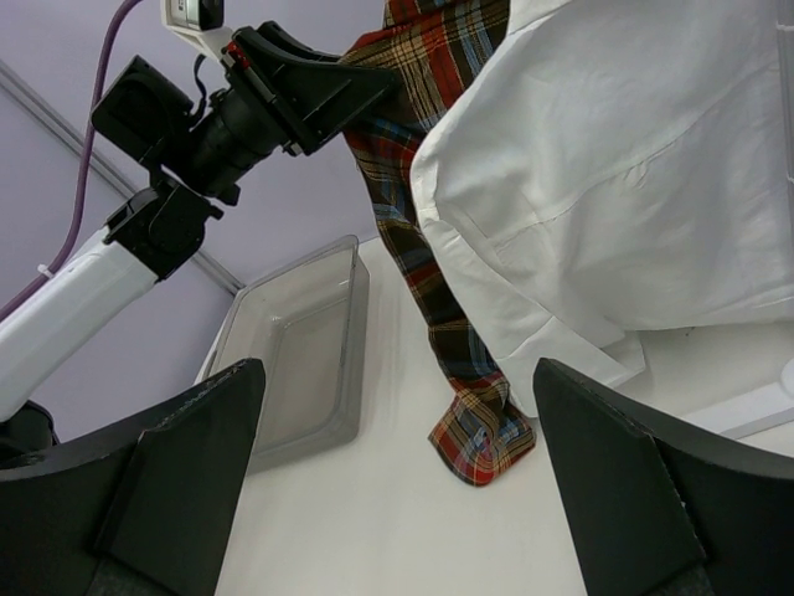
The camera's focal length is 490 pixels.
Since the plaid shirt at (437, 42) won't move, the white shirt at (599, 186) must go to the left in the image to meet it.
In this shot, the vertical image direction of the white shirt at (599, 186) with respect to the plaid shirt at (437, 42) is down.
